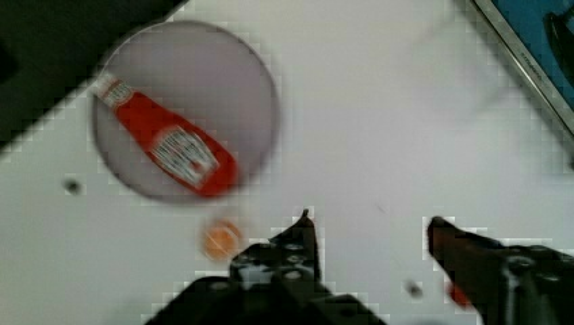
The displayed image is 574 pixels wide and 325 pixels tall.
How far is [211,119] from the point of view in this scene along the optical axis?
56.3cm

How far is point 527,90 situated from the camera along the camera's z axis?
23.80 inches

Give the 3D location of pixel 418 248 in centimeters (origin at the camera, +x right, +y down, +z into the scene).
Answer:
(18.2, 13.1, 60.7)

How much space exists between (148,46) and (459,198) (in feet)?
1.582

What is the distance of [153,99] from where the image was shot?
0.558 metres

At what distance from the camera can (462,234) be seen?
0.151 meters

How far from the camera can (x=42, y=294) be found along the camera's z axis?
0.585m

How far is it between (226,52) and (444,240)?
465 mm

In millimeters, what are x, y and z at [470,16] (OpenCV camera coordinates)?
(254, -203, 602)

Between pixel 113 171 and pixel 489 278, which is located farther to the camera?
pixel 113 171

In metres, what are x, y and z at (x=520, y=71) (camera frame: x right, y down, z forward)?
(0.327, -0.125, 0.603)

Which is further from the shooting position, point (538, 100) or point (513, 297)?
point (538, 100)

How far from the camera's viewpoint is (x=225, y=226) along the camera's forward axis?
1.942ft

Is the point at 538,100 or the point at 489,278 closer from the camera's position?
the point at 489,278

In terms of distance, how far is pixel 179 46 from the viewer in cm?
55.6

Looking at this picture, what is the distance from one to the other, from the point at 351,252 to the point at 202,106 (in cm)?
29.4

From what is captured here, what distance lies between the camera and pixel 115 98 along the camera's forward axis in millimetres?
544

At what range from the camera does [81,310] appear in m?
0.589

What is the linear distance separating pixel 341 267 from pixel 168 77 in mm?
357

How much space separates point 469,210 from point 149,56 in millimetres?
495

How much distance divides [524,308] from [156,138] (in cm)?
50.0
